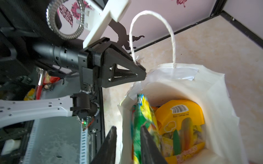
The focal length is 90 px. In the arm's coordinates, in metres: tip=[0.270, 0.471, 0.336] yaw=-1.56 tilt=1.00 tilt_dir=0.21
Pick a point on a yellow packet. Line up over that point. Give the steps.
Yellow packet: at (163, 116)
Going straight down, the gripper lands at: (152, 133)
Gap right in the image ≈ 0.044 m
Gap up in the image ≈ 0.038 m
Image right, in the arm's axes = (cos(yaw), sin(yaw)) = (cos(-1.56), sin(-1.56)) = (0.011, -1.000)
Image up, in the arm's axes = (-sin(yaw), cos(yaw)) = (1.000, 0.011)
Move = gap right × image right + gap up × image up = 0.044 × (0.011, -1.000) + 0.038 × (1.000, 0.011) = (0.038, -0.044) m
Goal = tip + move = (0.270, 0.471) + (0.038, -0.044) = (0.308, 0.427) m
Length of the move = √(0.038² + (-0.044)²) = 0.058 m
Lined up before the move (within 0.02 m)? 0.058 ≥ 0.02, so no
